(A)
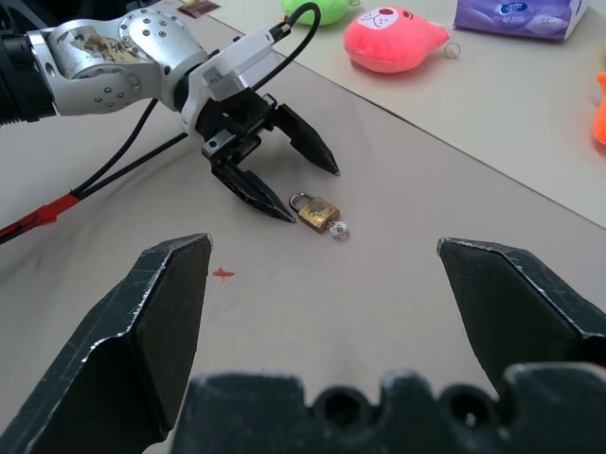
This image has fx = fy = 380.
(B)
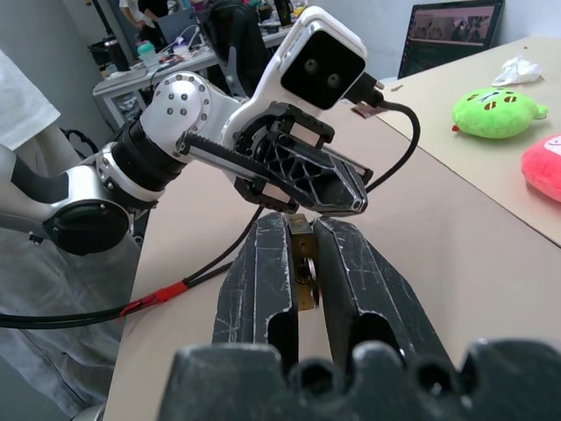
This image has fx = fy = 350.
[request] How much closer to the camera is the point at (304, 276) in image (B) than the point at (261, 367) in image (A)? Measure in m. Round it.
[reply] 0.13 m
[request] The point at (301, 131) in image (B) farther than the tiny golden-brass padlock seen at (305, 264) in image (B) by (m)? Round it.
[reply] 0.11 m
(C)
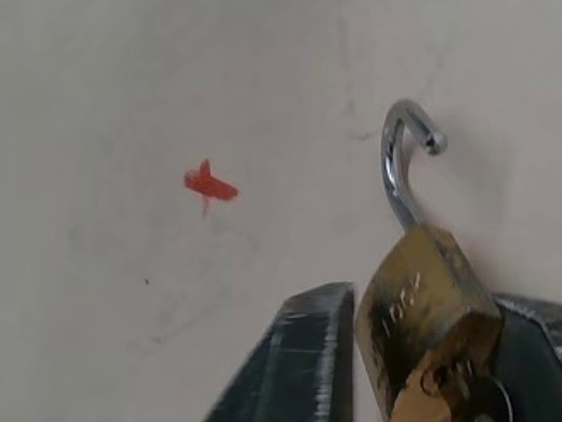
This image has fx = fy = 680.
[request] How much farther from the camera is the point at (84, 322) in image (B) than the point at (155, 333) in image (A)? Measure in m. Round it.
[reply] 0.25 m
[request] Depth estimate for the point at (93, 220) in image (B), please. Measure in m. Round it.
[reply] 0.29 m
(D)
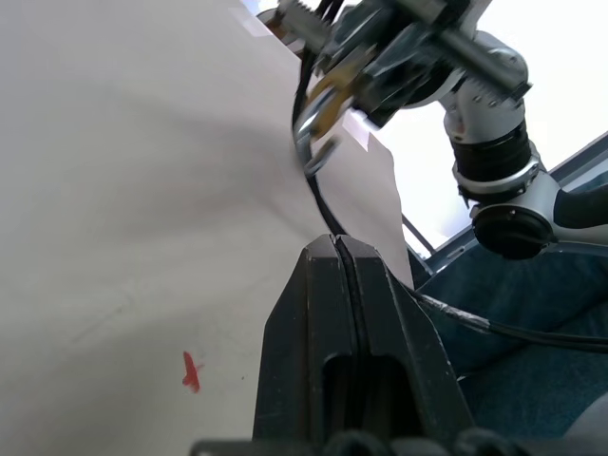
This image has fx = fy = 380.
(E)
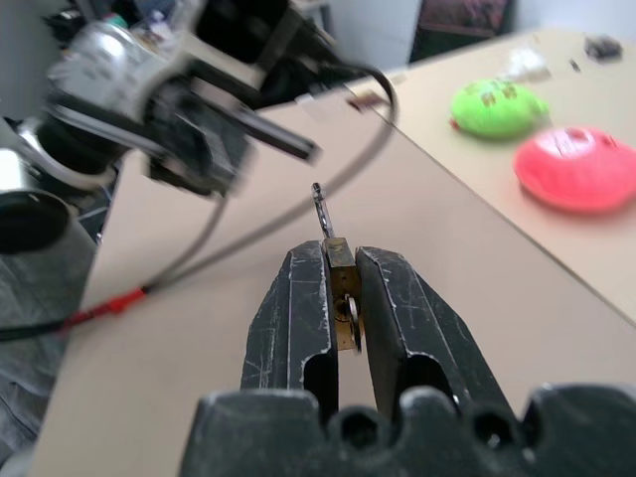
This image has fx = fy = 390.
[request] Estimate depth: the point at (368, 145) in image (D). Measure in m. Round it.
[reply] 0.59 m
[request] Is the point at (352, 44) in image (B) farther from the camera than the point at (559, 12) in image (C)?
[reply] yes
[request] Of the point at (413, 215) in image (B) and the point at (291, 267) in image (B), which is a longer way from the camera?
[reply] the point at (413, 215) in image (B)
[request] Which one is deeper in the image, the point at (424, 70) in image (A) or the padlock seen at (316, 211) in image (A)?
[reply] the point at (424, 70) in image (A)
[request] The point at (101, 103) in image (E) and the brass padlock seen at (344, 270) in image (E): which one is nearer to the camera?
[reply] the brass padlock seen at (344, 270) in image (E)
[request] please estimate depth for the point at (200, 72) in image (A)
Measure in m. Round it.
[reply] 0.25 m
